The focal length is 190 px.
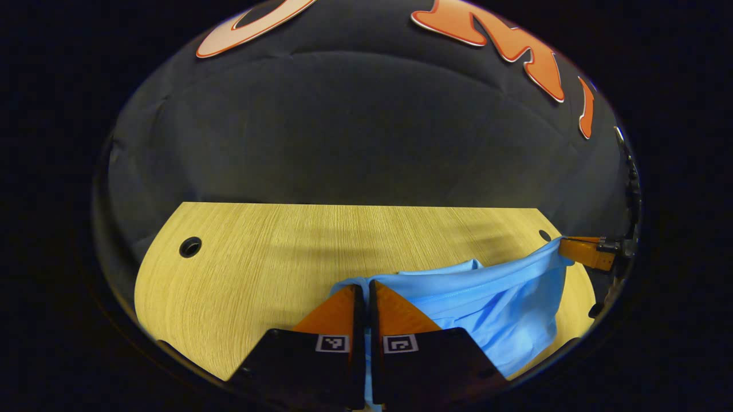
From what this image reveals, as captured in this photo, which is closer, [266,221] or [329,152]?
[329,152]

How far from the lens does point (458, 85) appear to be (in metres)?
0.17

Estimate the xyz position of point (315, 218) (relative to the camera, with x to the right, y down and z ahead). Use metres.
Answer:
(-0.085, 0.018, 0.313)

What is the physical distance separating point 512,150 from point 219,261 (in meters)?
0.56

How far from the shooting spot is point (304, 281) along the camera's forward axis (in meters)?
0.21

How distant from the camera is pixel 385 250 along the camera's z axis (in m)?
0.27

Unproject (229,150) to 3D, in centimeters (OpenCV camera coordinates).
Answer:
(-20.5, -10.2, 20.8)

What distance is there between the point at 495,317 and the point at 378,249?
22.3cm

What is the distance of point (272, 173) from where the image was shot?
0.26 m

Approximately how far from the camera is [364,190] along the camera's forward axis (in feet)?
1.03

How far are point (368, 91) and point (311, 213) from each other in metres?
0.25

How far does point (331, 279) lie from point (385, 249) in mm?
99

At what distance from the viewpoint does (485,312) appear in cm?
17.3

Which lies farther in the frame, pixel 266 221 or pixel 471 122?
pixel 266 221

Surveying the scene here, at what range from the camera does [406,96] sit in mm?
187

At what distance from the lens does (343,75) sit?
0.520 ft

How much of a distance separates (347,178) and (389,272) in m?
0.17

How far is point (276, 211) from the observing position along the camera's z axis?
31.6 centimetres

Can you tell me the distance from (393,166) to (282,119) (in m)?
0.18

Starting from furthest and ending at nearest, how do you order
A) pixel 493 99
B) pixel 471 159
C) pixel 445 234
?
1. pixel 445 234
2. pixel 471 159
3. pixel 493 99

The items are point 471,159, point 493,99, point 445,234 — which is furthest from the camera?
point 445,234

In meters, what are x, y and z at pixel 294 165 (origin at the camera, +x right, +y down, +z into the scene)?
(-0.105, -0.075, 0.253)

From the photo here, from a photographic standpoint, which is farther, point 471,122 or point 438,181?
point 438,181
